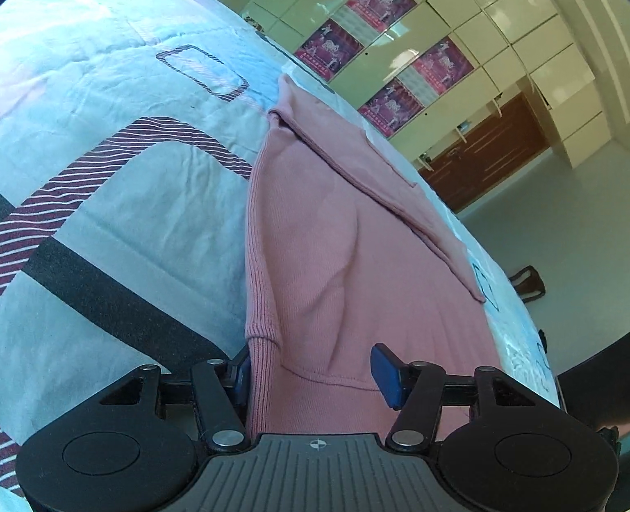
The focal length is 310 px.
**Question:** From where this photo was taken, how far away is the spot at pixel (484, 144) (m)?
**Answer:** about 3.02 meters

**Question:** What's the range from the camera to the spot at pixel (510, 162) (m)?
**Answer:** about 3.13 meters

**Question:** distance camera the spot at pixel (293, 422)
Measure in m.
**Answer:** about 0.13 meters

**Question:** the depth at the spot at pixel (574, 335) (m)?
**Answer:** about 1.84 meters

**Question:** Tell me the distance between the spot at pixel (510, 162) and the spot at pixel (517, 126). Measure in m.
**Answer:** about 0.50 meters

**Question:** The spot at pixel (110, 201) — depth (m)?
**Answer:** about 0.12 meters

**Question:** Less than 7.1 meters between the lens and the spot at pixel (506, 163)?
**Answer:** yes

